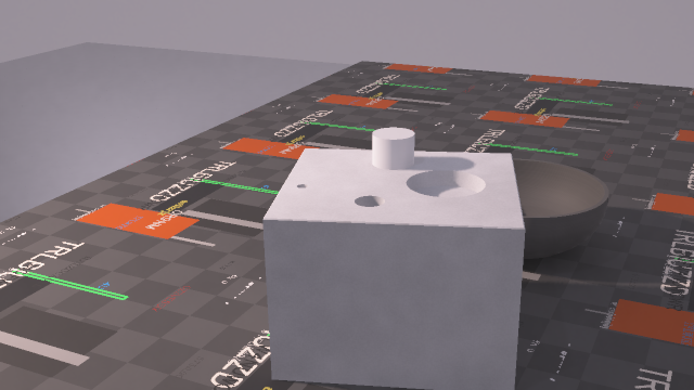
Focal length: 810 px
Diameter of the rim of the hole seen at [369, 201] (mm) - 13 mm
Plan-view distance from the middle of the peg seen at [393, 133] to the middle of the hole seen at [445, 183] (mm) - 37 mm
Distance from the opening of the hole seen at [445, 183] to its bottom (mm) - 8 mm
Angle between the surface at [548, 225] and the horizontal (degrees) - 87°
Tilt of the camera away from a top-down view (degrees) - 69°
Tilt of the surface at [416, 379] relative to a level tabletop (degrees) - 90°
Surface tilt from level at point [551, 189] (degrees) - 67°
